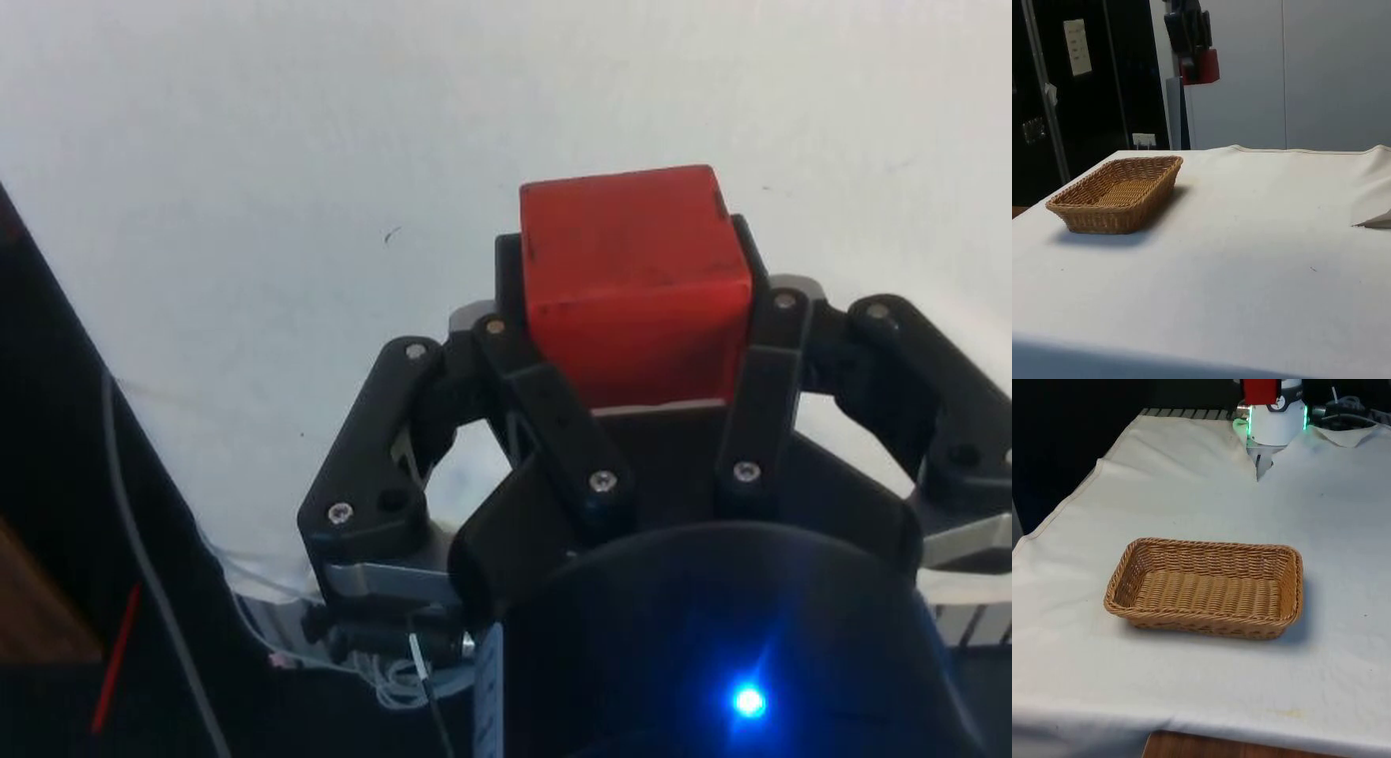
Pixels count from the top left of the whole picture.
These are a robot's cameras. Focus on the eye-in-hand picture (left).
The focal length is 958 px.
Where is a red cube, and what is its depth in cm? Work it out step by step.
Pixel: (631, 269)
Endpoints: (525, 299), (751, 282)
Apparent size = √((751 - 525)² + (299 - 282)²) = 227 px
Actual size ≈ 4.1 cm
Depth = focal length · actual size / apparent size = 958 · 4.1 / 227 = 17.3 cm
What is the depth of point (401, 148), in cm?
55.2
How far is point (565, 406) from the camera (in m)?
0.151
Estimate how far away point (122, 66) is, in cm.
51.8
